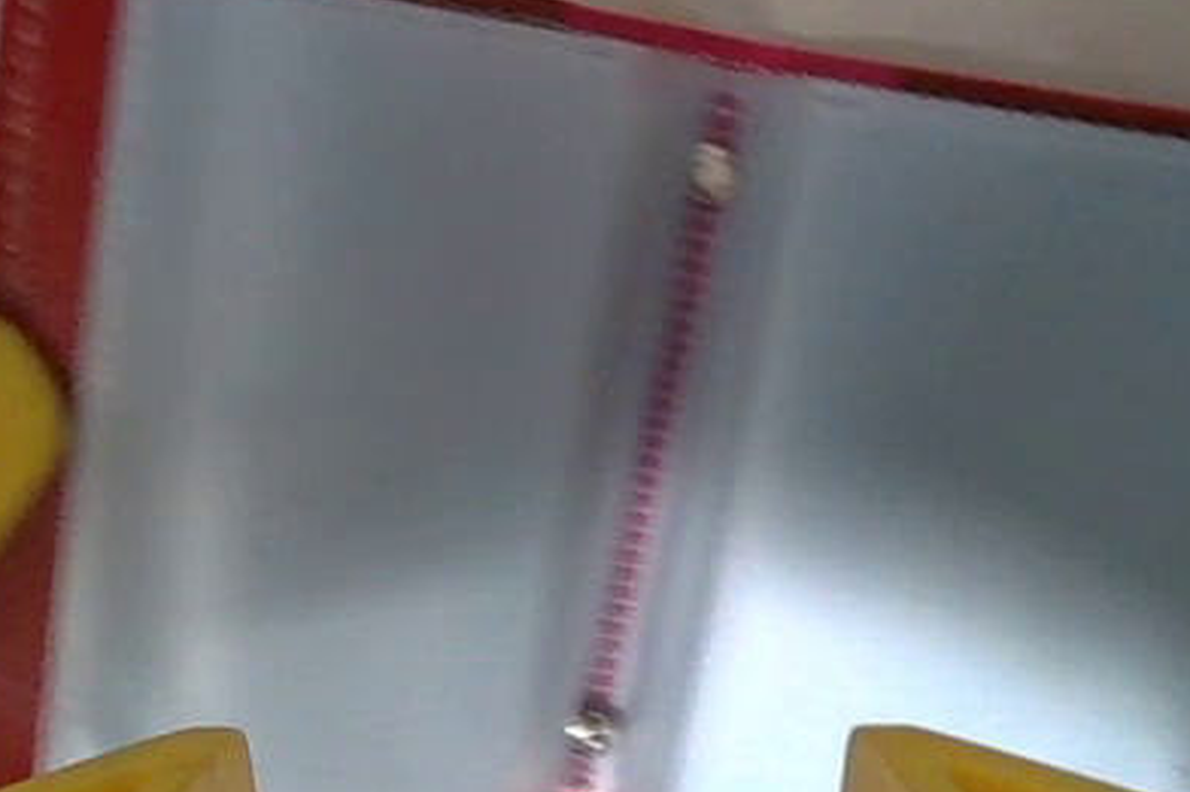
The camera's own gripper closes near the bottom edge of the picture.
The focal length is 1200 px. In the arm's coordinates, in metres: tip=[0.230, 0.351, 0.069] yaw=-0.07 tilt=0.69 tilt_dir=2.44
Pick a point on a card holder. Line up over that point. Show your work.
Card holder: pixel (393, 383)
Where the gripper would land: (803, 612)
Gap right in the image ≈ -0.034 m
Gap up in the image ≈ 0.028 m
Image right, in the arm's axes = (cos(yaw), sin(yaw)) = (cos(-0.07), sin(-0.07)) = (0.998, -0.070)
Image up, in the arm's axes = (-sin(yaw), cos(yaw)) = (0.070, 0.998)
Move = gap right × image right + gap up × image up = -0.034 × (0.998, -0.070) + 0.028 × (0.070, 0.998) = (-0.032, 0.030) m
New position = tip + move = (0.230, 0.351) + (-0.032, 0.030) = (0.198, 0.381) m
Distance to move = √((-0.032)² + 0.030²) = 0.044 m
Lined up before the move (within 0.02 m)? 0.044 ≥ 0.02, so no
